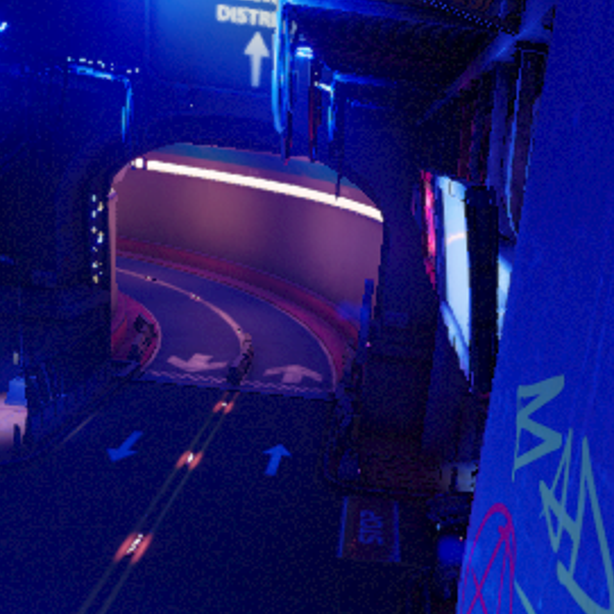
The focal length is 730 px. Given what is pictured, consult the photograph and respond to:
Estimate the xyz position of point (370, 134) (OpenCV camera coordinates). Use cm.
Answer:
(265, -634, 2898)

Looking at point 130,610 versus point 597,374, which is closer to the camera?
point 597,374

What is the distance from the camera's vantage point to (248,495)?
24.5m

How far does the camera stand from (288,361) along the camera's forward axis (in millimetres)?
41024

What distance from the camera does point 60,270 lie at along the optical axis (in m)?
31.5

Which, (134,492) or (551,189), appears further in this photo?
(134,492)

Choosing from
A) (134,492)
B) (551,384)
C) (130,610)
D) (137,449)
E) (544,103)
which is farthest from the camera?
(137,449)

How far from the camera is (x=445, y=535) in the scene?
2163 cm

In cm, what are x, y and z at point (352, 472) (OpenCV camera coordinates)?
(174, 612, 2574)

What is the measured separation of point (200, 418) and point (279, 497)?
7923 mm

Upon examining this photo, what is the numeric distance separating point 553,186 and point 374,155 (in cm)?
2571

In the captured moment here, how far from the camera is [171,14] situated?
1117 inches

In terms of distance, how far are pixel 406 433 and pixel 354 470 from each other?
18.3 ft

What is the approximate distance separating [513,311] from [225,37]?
84.8 ft

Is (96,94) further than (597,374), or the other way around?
(96,94)

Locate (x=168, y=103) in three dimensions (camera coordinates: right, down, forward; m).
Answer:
(-4.90, -7.32, 29.61)

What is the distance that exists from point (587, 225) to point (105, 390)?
3202 centimetres

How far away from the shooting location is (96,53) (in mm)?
29591

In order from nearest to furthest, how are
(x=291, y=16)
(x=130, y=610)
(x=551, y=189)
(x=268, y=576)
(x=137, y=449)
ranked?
(x=551, y=189)
(x=291, y=16)
(x=130, y=610)
(x=268, y=576)
(x=137, y=449)

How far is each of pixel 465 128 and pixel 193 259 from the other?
56943 millimetres

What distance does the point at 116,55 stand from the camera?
29.5 metres

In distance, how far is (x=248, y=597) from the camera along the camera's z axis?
61.2ft

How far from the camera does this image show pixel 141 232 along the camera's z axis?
71.5 meters
